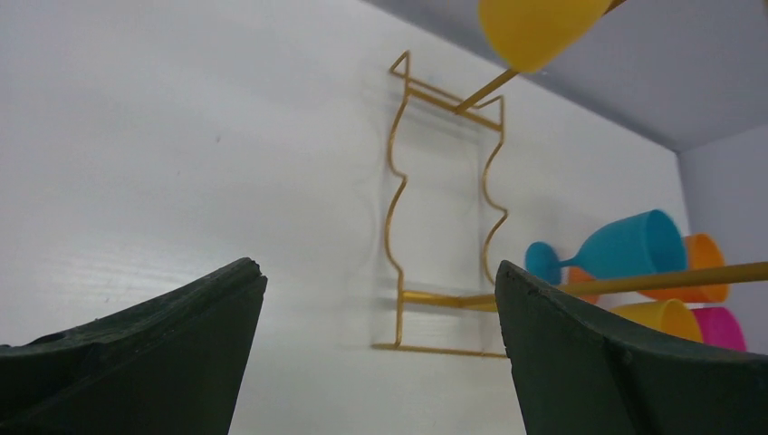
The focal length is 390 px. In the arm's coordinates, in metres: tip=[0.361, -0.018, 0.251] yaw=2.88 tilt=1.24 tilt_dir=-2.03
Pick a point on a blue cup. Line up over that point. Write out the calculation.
Blue cup: at (636, 246)
Going straight down, the gripper lands at: (254, 308)
Gap right in the picture ≈ 0.351 m
Gap up in the picture ≈ 0.068 m
Picture right, in the arm's axes = (cos(yaw), sin(yaw)) = (cos(2.88), sin(2.88)) = (-0.966, 0.259)
Picture up, in the arm's axes = (-sin(yaw), cos(yaw)) = (-0.259, -0.966)
Move = gap right × picture right + gap up × picture up = 0.351 × (-0.966, 0.259) + 0.068 × (-0.259, -0.966) = (-0.357, 0.025) m
New position = tip + move = (0.361, -0.018) + (-0.357, 0.025) = (0.004, 0.007) m
Distance to move = √((-0.357)² + 0.025²) = 0.358 m
Lined up before moving (within 0.02 m)? 0.358 ≥ 0.02, so no
